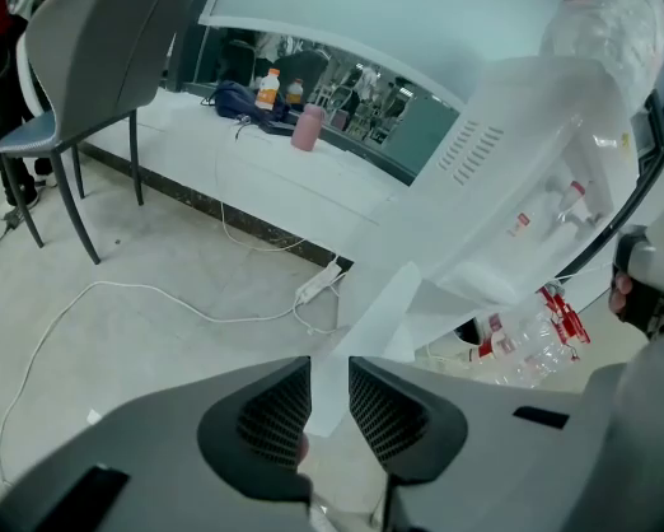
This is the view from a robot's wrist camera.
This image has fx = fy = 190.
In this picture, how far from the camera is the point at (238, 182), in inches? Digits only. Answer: 23.5
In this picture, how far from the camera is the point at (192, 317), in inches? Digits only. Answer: 18.6
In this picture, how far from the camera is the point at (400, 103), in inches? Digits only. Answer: 28.8
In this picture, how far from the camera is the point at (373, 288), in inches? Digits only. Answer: 19.3
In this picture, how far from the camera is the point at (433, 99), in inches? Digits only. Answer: 24.5
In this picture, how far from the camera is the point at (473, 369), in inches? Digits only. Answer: 22.7
